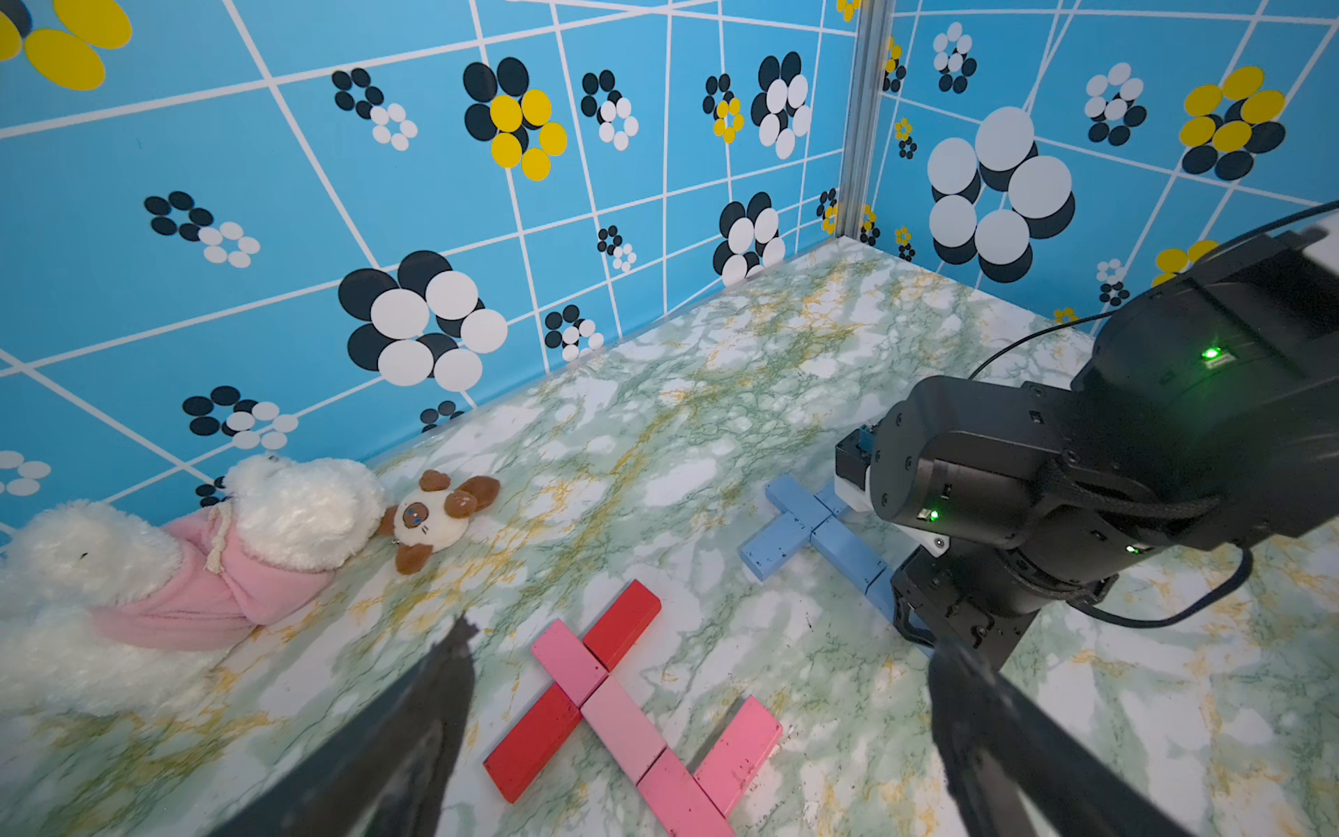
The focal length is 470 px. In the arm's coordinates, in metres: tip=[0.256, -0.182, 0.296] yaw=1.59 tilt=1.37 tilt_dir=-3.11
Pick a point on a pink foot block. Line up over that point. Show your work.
Pink foot block: at (750, 736)
Going straight down, the gripper lands: below the picture
Error right in the picture ≈ 0.022 m
Error up in the picture ≈ 0.070 m
Picture right, in the arm's axes = (cos(yaw), sin(yaw)) = (cos(1.59), sin(1.59)) = (-0.019, 1.000)
Picture up, in the arm's axes = (-sin(yaw), cos(yaw)) = (-1.000, -0.019)
Move = error right · picture right + error up · picture up = 0.022 · (-0.019, 1.000) + 0.070 · (-1.000, -0.019) = (-0.070, 0.021) m
Target = tip + move = (0.256, -0.182) + (-0.070, 0.021) = (0.186, -0.161) m
Length of the move = √((-0.070)² + 0.021²) = 0.073 m
Lined up before moving (within 0.02 m)? 0.073 ≥ 0.02, so no
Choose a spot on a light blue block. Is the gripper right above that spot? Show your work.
Light blue block: at (783, 536)
Going straight down, the gripper lands: below the picture
Error right in the picture ≈ 0.067 m
Error up in the picture ≈ 0.213 m
Picture right, in the arm's axes = (cos(yaw), sin(yaw)) = (cos(1.59), sin(1.59)) = (-0.019, 1.000)
Picture up, in the arm's axes = (-sin(yaw), cos(yaw)) = (-1.000, -0.019)
Move = error right · picture right + error up · picture up = 0.067 · (-0.019, 1.000) + 0.213 · (-1.000, -0.019) = (-0.214, 0.063) m
Target = tip + move = (0.256, -0.182) + (-0.214, 0.063) = (0.042, -0.119) m
Length of the move = √((-0.214)² + 0.063²) = 0.223 m
Lined up (within 0.02 m)? 0.223 ≥ 0.02, so no
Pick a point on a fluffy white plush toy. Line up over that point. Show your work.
Fluffy white plush toy: at (146, 600)
Going straight down, the gripper lands: below the picture
Error right in the picture ≈ -0.371 m
Error up in the picture ≈ 0.121 m
Picture right, in the arm's axes = (cos(yaw), sin(yaw)) = (cos(1.59), sin(1.59)) = (-0.019, 1.000)
Picture up, in the arm's axes = (-sin(yaw), cos(yaw)) = (-1.000, -0.019)
Move = error right · picture right + error up · picture up = -0.371 · (-0.019, 1.000) + 0.121 · (-1.000, -0.019) = (-0.114, -0.373) m
Target = tip + move = (0.256, -0.182) + (-0.114, -0.373) = (0.142, -0.555) m
Length of the move = √((-0.114)² + (-0.373)²) = 0.390 m
Lined up before moving (within 0.02 m)? 0.390 ≥ 0.02, so no
